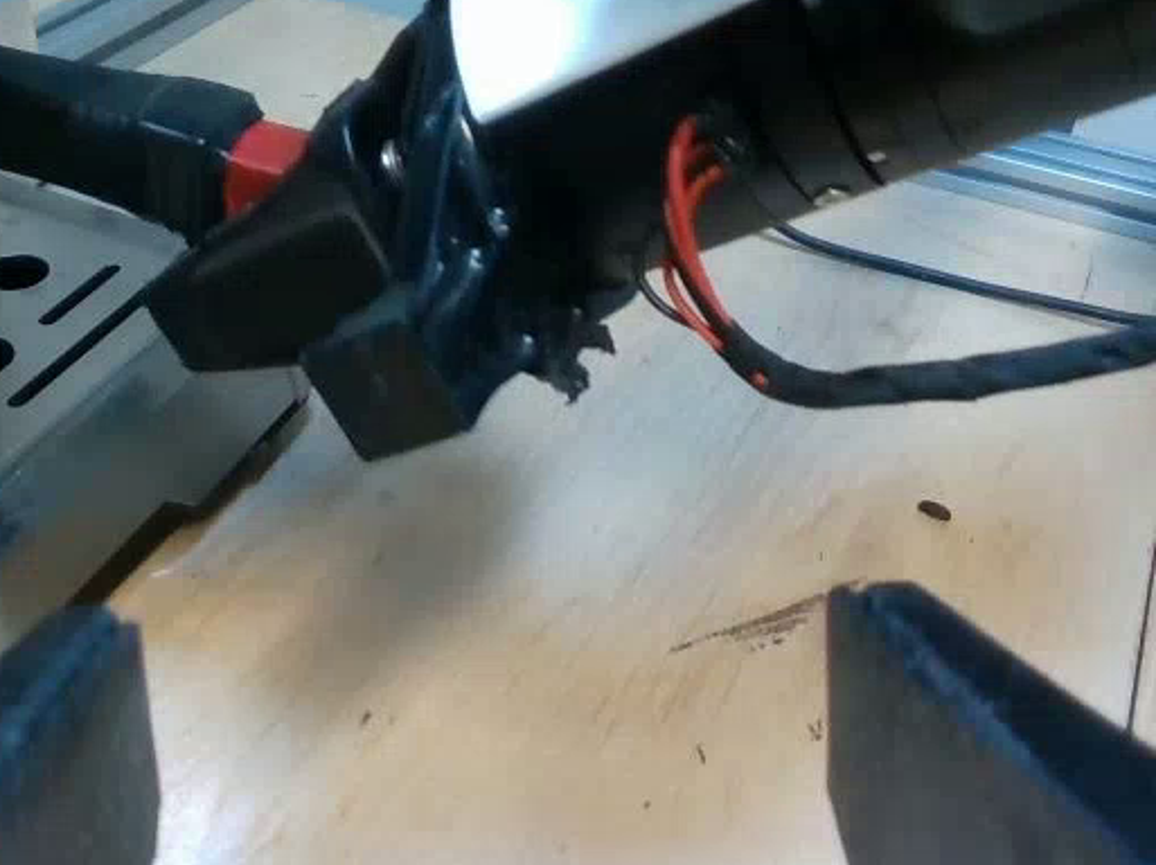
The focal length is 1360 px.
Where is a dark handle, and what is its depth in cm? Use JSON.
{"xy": [143, 143], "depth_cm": 25.8}
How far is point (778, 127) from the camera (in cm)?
22.5
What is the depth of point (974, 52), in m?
0.21
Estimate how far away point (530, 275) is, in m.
0.25
